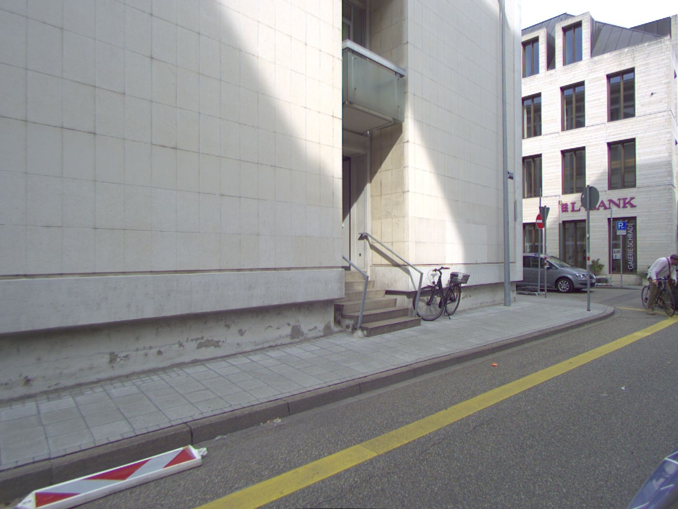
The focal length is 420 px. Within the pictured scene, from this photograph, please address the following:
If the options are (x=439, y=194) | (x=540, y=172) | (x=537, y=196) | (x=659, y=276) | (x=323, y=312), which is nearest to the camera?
(x=323, y=312)

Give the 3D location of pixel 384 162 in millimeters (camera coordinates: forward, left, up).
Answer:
(9207, -1000, 1950)

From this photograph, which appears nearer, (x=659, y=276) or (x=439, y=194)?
(x=439, y=194)

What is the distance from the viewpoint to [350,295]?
26.8 ft

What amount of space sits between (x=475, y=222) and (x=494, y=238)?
3.81 feet

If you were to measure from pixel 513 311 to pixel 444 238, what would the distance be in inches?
98.3

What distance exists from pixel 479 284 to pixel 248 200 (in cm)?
726

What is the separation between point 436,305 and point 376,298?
6.70 ft

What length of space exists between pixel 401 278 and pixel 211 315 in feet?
14.5

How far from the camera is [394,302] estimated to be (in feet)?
28.4

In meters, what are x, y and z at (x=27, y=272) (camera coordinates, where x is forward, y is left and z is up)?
(4.23, 3.12, -0.17)

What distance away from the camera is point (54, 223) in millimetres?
4400

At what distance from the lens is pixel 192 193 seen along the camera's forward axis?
545 cm

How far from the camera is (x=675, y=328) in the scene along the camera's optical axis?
332 inches

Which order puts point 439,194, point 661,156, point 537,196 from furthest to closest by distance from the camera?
point 537,196 → point 661,156 → point 439,194

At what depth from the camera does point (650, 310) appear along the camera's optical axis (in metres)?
11.3

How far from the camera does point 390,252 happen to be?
30.0 feet

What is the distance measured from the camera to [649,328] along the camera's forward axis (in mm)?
8504

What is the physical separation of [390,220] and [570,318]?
4650 millimetres

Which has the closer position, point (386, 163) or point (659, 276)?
point (386, 163)

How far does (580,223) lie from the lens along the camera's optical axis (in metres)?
27.6

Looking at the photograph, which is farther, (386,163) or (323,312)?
(386,163)

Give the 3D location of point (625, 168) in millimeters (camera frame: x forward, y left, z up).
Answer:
(22814, -15630, 4503)
